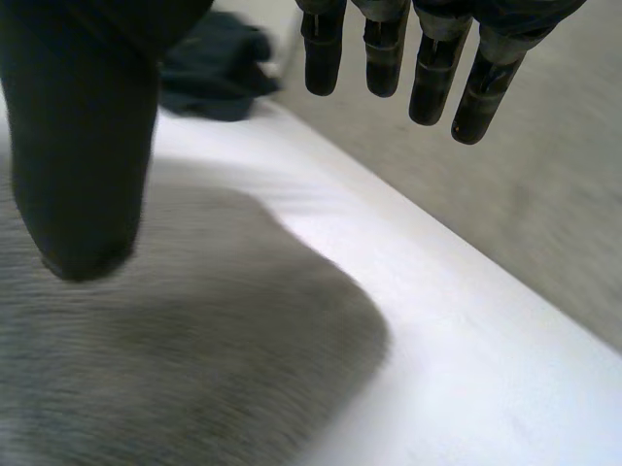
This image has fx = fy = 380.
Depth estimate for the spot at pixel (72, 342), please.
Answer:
I'd estimate 18.5 cm.
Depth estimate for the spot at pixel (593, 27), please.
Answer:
I'd estimate 51.3 cm.
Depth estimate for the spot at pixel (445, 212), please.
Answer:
I'd estimate 66.1 cm.
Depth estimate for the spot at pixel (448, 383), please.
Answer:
I'd estimate 28.1 cm.
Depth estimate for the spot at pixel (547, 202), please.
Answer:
I'd estimate 55.8 cm.
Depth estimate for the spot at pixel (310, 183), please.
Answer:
I'd estimate 52.0 cm.
